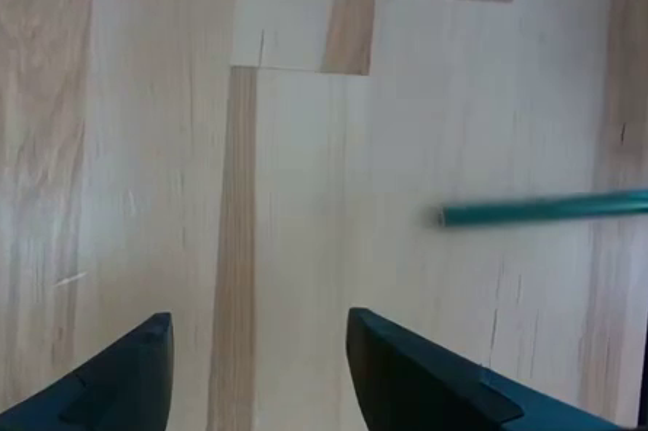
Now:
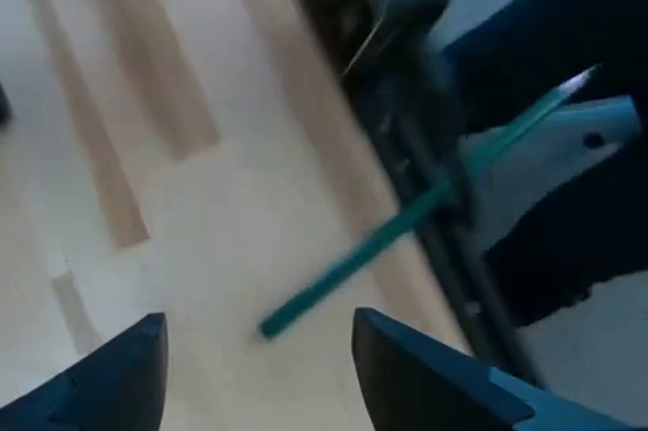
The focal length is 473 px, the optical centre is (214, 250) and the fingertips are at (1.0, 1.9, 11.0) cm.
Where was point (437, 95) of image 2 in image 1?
out of view
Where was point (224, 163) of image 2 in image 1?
[499, 29]
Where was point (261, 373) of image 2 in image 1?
[414, 261]
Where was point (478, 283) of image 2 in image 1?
out of view
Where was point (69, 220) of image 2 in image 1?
[285, 7]
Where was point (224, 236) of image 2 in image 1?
[452, 114]
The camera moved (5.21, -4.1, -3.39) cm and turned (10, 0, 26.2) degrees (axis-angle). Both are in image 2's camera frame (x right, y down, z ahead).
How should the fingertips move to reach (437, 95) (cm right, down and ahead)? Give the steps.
Same point in image 1: out of view, so can't triangulate
Estimated depth ≈ 17.0 cm
Right of the camera = (x - centre x) × depth / focal length = (437 - 214) × 17.0 / 473 = 8.0 cm
Down from the camera = (y - centre y) × depth / focal length = (95 - 250) × 17.0 / 473 = -5.6 cm
Offset = (right, down, depth) - fingertips = (8.0, -5.6, 17.0) - (1.0, 1.9, 11.0) = (7.0, -7.5, 6.0) cm
Between the fingers? no
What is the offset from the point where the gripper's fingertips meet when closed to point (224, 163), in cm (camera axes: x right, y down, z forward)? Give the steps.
Same point in image 1: (499, 29)
Lens distortion: small
Corrected for the turn = (499, 29) rotated by (-10, 0, -26.2) degrees = (377, 28)
Parallax in x = 377 - 224 = 153 px
Pixels from centre = 377 - 214 = 163 px
Depth = (focal length × move right - pixels from centre × move ahead) / parallax = (473 × 5.21 - 163 × (-3.39)) / 153 = (2464.33 - (-552.57)) / 153 = 3016.9 / 153 = 19.7 cm
Right of the camera = (x - centre x) × depth / focal length = (224 - 214) × 19.7 / 473 = 0.4 cm
Down from the camera = (y - centre y) × depth / focal length = (163 - 250) × 19.7 / 473 = -3.6 cm
Offset = (right, down, depth) - fingertips = (0.4, -3.6, 19.7) - (1.0, 1.9, 11.0) = (-0.6, -5.5, 8.7) cm
Between the fingers? no
